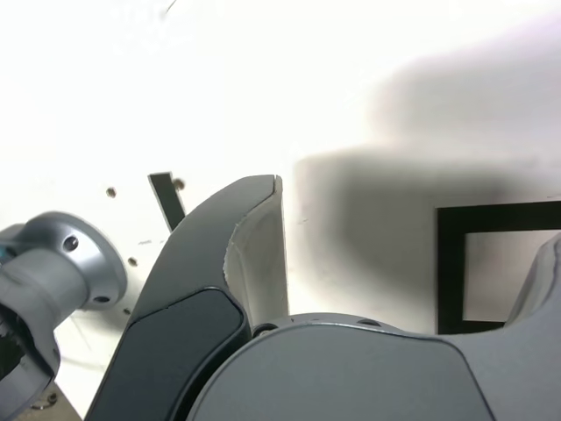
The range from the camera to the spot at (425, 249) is 8.5 inches.
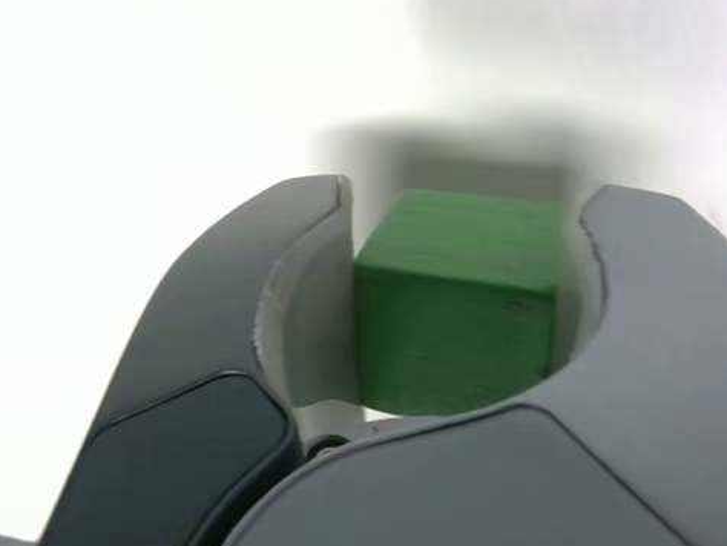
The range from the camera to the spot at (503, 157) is 7.5 inches.
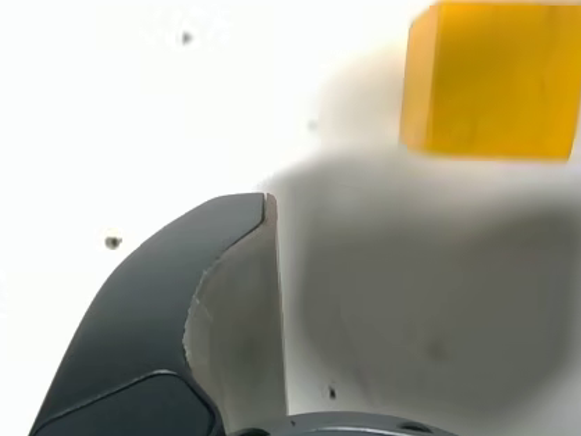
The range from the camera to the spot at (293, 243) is 7.7 inches.
